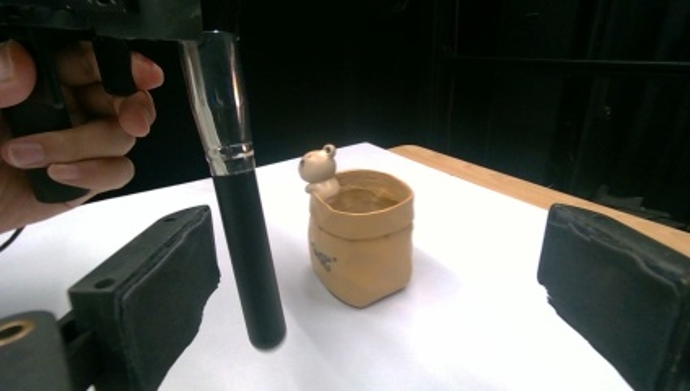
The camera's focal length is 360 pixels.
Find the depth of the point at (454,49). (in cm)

136.5 cm

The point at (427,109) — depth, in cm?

144.5 cm

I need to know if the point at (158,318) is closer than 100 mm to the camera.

Yes

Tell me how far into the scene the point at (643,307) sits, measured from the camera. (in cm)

5.9 cm

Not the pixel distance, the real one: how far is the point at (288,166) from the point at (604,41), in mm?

1370 mm

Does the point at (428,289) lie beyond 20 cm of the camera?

Yes

